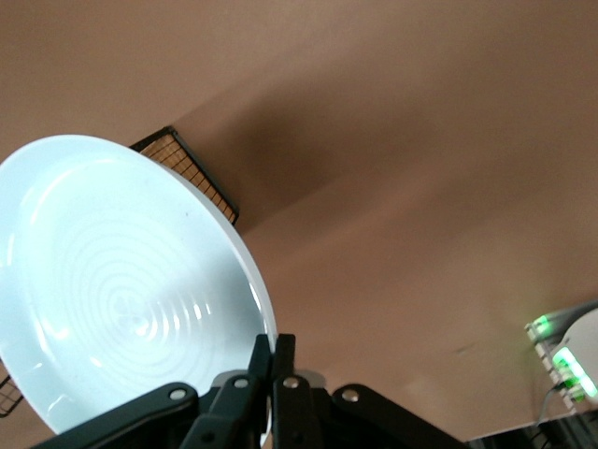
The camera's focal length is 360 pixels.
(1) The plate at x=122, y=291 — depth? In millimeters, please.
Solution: about 194 millimeters
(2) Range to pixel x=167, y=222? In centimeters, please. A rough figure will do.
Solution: about 17 centimeters
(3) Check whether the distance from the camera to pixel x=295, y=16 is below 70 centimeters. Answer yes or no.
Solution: yes
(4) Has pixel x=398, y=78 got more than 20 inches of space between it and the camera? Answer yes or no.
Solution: no
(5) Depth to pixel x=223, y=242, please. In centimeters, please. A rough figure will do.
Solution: about 16 centimeters
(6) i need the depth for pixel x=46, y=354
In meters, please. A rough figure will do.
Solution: about 0.21 meters
